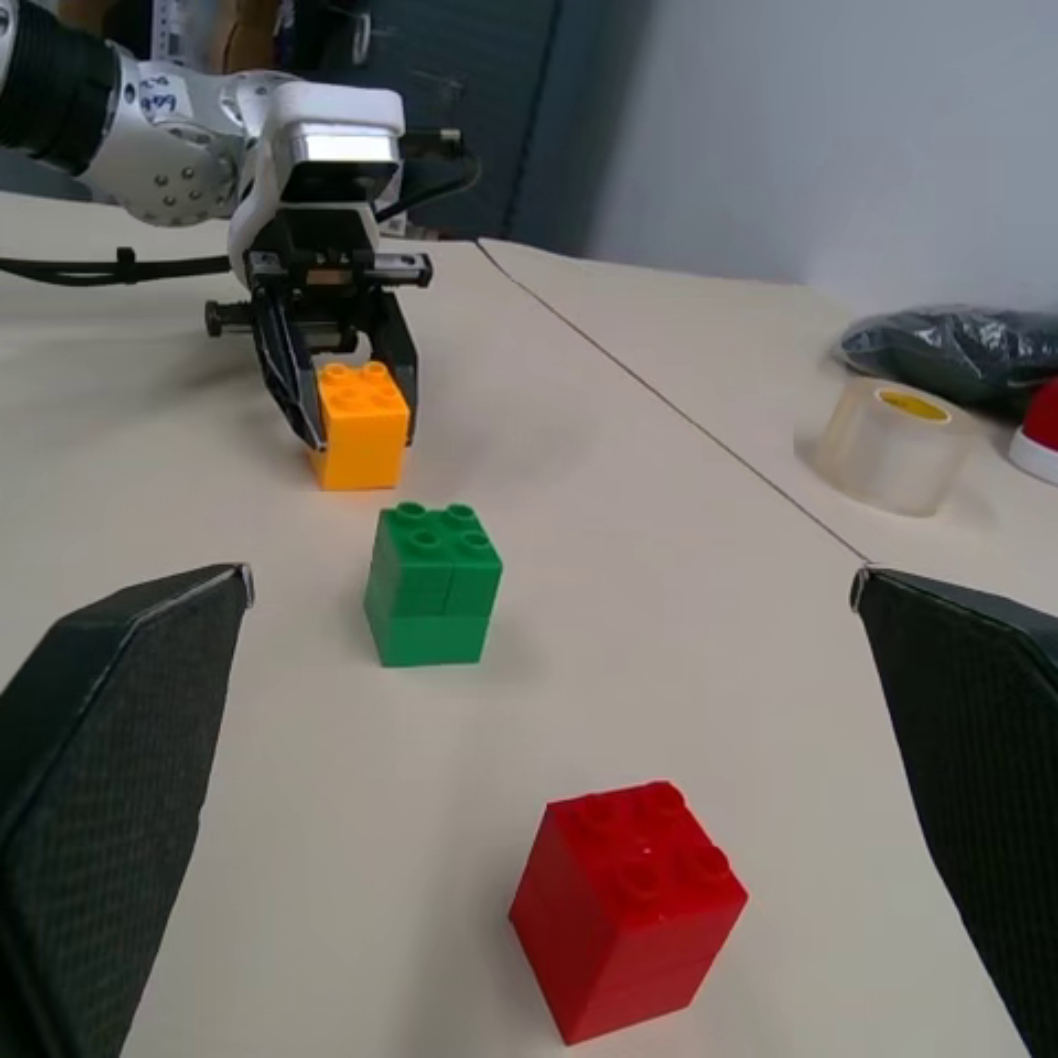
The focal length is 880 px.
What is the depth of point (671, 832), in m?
0.18
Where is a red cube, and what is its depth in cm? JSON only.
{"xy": [629, 909], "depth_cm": 16.0}
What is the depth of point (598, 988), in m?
0.17
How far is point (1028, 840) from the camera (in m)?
0.07
